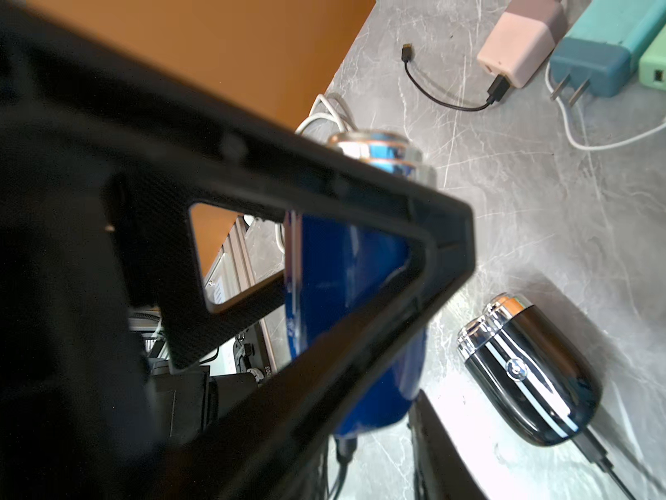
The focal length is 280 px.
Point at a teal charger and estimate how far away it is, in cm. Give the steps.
Pixel: (596, 56)
Opposite edges: (576, 21), (637, 67)
Size in pixels = sqrt((637 - 576)^2 + (67 - 21)^2) = 76 px
True size ≈ 4.4 cm
Distance = focal length * true size / size in pixels = 280 * 4.4 / 76 = 16.2 cm
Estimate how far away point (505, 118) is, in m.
0.222
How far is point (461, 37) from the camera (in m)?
0.267
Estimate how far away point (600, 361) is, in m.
0.156
